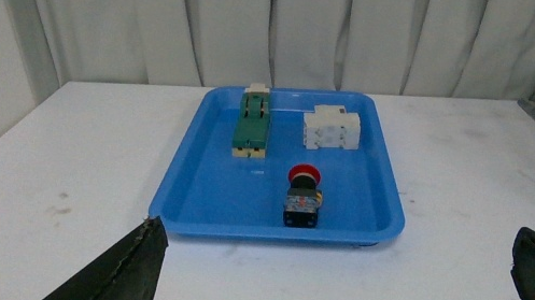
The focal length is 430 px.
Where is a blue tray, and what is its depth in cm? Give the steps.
Pixel: (209, 197)
Edge pixels: (174, 158), (391, 169)
Size in the image = sqrt((391 - 174)^2 + (169 - 158)^2) = 217 px
Real size ≈ 26.0 cm
Depth = focal length * real size / size in the image = 430 * 26.0 / 217 = 51.5 cm
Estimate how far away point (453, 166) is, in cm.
58.1
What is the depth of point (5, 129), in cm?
62.9
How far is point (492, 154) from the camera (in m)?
0.607
